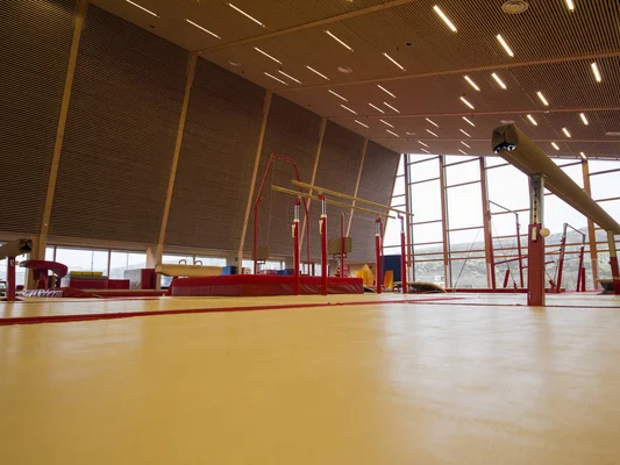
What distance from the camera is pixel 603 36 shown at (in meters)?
7.60

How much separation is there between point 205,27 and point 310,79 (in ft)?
11.4

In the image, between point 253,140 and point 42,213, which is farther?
point 253,140

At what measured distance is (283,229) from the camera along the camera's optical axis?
16195 millimetres

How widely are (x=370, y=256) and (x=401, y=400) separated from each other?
19788mm

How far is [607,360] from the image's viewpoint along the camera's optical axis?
3.05 feet

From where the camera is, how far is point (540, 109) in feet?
35.6

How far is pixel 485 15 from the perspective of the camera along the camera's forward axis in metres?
7.80

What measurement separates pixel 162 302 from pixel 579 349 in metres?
4.21

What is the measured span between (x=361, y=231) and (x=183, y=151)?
9557 mm

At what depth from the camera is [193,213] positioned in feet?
44.9

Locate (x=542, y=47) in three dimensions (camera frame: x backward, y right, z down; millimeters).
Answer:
(-8303, 4657, -3715)

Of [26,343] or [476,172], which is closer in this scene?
[26,343]

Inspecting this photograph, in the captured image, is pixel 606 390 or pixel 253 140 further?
pixel 253 140

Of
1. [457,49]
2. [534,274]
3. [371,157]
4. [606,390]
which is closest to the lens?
[606,390]

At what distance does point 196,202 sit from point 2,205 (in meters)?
5.10

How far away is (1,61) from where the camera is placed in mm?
9596

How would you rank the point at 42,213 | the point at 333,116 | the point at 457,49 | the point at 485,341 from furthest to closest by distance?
the point at 333,116 > the point at 42,213 > the point at 457,49 > the point at 485,341

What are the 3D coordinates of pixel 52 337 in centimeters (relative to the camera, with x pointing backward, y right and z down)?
(-150, -92, 38)

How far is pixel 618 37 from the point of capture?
24.7ft

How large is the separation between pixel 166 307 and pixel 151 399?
303 cm

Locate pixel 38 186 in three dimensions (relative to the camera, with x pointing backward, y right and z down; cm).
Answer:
(-1061, -687, -117)

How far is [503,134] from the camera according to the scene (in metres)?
3.28
